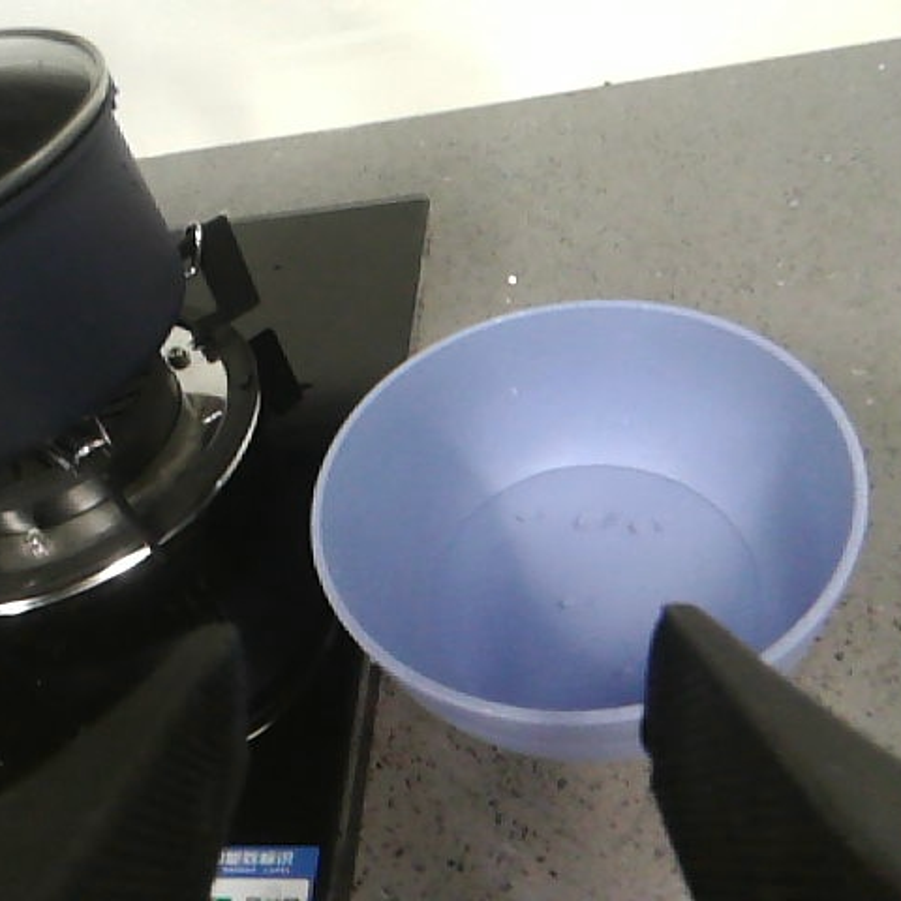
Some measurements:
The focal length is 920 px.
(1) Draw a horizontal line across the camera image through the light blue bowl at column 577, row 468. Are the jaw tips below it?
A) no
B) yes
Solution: B
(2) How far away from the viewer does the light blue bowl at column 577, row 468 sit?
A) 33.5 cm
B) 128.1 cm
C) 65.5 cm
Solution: A
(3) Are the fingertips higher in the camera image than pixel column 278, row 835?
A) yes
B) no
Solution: A
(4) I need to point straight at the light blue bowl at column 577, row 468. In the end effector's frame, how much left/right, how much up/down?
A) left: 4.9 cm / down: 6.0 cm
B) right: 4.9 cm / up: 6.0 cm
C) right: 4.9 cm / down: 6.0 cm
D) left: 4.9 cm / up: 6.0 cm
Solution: C
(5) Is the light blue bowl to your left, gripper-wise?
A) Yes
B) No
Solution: B
